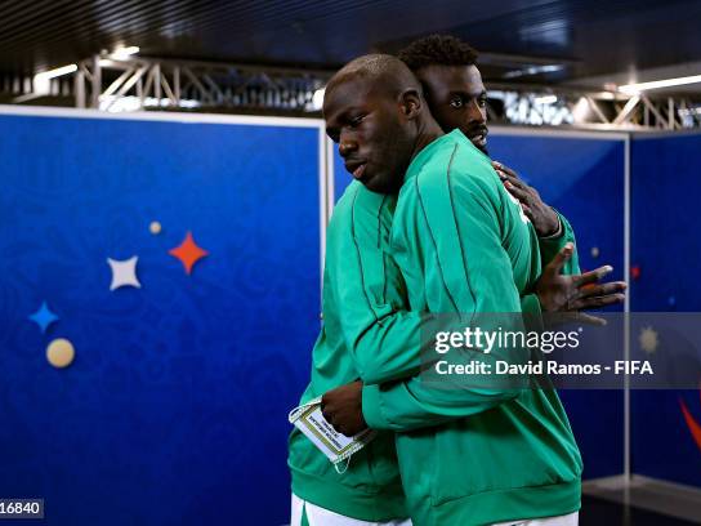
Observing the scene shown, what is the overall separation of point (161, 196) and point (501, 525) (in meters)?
3.01

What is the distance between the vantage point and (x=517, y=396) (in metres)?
1.61

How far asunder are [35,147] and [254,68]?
738cm

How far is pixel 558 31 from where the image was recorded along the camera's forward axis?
9.54m

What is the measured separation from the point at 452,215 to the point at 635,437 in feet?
15.1

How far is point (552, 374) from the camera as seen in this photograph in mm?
1713

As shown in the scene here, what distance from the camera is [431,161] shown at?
1.58 meters

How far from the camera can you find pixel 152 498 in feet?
14.2

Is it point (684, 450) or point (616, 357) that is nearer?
point (616, 357)

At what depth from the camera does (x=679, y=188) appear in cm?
554

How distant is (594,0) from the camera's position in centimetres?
806

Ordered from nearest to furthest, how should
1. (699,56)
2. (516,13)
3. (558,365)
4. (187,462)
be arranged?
1. (558,365)
2. (187,462)
3. (516,13)
4. (699,56)

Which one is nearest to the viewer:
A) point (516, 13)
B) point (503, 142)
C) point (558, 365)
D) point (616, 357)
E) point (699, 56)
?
point (558, 365)

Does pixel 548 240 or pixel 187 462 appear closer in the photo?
pixel 548 240

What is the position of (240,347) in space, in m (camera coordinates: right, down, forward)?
(-0.44, 0.34, 4.53)

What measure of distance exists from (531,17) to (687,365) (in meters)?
4.25

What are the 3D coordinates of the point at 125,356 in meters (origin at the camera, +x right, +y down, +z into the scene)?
(-0.86, 0.36, 4.32)

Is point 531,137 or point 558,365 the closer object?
point 558,365

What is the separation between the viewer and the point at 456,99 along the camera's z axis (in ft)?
6.56

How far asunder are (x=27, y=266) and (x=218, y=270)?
2.44 ft

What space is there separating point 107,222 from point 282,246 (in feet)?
2.35

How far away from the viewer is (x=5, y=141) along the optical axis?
4.12 meters

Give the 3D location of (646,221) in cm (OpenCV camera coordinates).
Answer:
(148, -21, 569)
